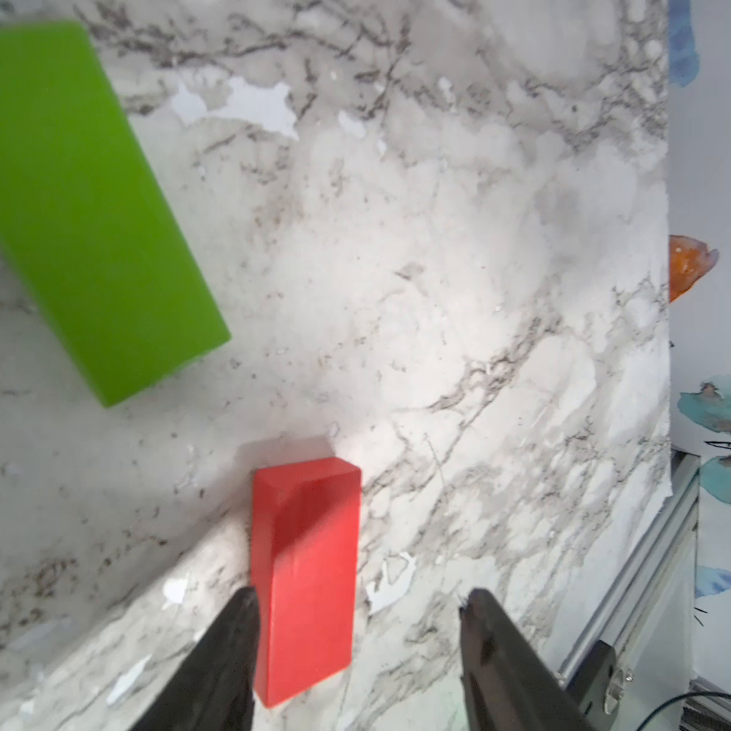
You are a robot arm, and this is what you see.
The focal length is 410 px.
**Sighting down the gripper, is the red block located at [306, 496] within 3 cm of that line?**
Yes

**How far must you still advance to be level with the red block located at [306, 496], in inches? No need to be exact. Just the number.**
1

